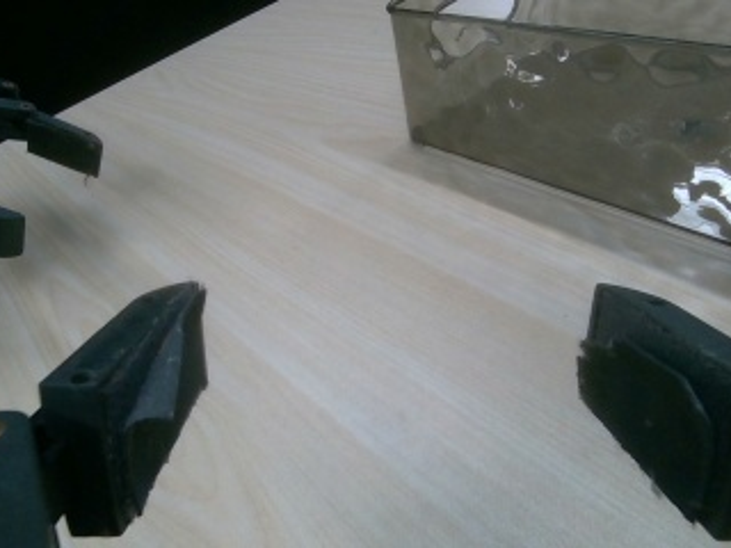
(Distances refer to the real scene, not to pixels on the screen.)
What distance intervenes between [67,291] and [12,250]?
0.163ft

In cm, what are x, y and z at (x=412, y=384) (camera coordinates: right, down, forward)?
(1.7, 4.1, 18.5)

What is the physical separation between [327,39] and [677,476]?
1.459ft

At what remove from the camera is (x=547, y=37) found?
194 mm

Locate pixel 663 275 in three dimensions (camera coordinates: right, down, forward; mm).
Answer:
(117, 0, 199)

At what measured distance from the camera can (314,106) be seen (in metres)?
0.36

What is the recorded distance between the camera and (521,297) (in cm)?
20.3

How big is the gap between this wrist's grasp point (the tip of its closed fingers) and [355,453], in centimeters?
8.0

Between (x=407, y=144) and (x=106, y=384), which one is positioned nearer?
(x=106, y=384)

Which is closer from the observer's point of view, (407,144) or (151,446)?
(151,446)

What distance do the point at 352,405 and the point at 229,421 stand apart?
0.157 feet

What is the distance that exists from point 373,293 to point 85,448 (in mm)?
162

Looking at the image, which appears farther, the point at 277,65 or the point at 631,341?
the point at 277,65

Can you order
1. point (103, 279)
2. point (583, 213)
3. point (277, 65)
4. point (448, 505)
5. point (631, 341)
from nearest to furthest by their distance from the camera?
point (631, 341), point (448, 505), point (583, 213), point (103, 279), point (277, 65)

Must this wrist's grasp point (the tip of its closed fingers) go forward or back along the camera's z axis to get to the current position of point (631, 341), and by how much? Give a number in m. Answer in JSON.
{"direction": "back", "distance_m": 0.028}

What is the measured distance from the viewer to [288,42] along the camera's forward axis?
1.501 feet

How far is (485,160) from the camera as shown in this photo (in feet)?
0.86

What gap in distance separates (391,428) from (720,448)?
0.383 feet

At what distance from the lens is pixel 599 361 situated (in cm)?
9.3

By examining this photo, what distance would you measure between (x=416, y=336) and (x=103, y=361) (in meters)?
0.14

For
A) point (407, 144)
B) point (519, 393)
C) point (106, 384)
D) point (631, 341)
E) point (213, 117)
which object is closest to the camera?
point (106, 384)

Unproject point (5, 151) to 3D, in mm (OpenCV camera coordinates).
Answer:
(-305, -104, 407)

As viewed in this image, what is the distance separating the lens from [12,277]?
27.9 centimetres

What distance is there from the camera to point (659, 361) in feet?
0.26

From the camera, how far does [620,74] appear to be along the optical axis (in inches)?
7.23

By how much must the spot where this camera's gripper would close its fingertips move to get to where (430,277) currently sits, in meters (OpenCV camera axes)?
(0.024, -0.005, 0.107)

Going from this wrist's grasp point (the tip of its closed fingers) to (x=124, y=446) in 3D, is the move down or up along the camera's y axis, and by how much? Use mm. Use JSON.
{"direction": "down", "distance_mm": 17}
